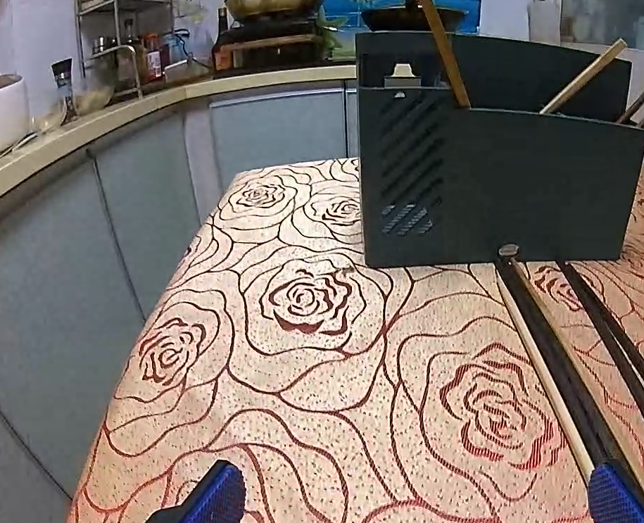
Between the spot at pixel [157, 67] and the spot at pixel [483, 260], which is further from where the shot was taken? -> The spot at pixel [157, 67]
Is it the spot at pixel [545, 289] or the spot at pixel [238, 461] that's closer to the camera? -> The spot at pixel [238, 461]
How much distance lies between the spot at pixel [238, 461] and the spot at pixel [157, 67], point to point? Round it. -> 1.47 metres
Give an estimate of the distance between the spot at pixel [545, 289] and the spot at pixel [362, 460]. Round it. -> 0.18 metres
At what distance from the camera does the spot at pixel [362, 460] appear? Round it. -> 0.17 metres
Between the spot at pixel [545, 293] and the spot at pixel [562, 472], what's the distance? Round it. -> 0.14 metres
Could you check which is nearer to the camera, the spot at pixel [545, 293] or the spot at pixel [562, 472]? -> The spot at pixel [562, 472]
